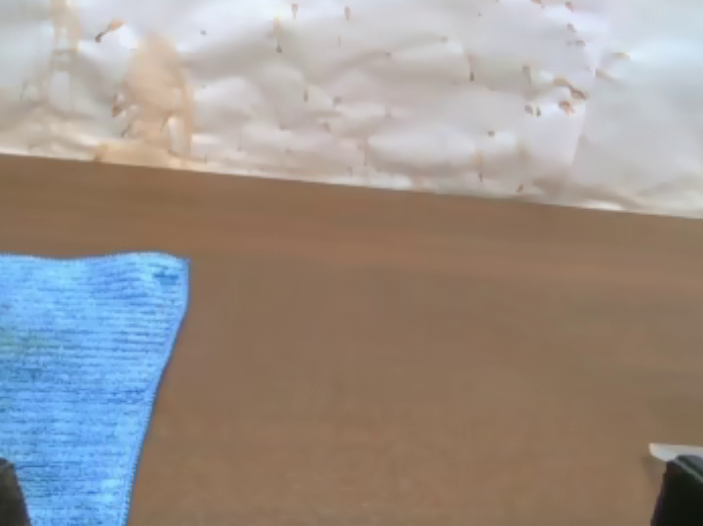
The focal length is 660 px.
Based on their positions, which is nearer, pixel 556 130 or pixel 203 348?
pixel 203 348

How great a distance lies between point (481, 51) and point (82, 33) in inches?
13.71

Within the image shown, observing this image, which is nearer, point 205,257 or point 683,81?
point 205,257

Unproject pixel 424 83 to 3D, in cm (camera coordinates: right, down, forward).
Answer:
(6.5, -16.1, 59.4)

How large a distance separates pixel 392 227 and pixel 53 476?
0.343 m

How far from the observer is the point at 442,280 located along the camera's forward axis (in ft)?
1.635

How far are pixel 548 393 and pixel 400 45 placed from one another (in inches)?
13.03

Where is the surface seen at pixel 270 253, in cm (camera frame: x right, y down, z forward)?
(-6.2, -0.7, 49.8)

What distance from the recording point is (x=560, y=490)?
0.334 metres

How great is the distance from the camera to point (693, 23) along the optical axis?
0.586 metres

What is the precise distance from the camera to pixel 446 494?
322 millimetres

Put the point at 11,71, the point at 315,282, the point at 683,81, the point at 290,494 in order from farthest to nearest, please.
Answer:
the point at 683,81 → the point at 11,71 → the point at 315,282 → the point at 290,494

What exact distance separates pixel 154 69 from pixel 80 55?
65 millimetres

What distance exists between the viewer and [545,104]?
609 millimetres

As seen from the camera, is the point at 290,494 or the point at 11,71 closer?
the point at 290,494

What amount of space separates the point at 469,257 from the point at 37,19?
416 mm

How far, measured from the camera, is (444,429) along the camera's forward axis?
1.183 ft

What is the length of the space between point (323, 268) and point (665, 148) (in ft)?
1.222

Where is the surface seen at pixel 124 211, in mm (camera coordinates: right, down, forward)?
(-184, -42, 525)

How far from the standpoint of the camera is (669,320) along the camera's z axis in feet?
1.612

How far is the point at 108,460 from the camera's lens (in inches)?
12.00

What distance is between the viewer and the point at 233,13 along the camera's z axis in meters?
0.556

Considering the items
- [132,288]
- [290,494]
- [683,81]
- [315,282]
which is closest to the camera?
[290,494]
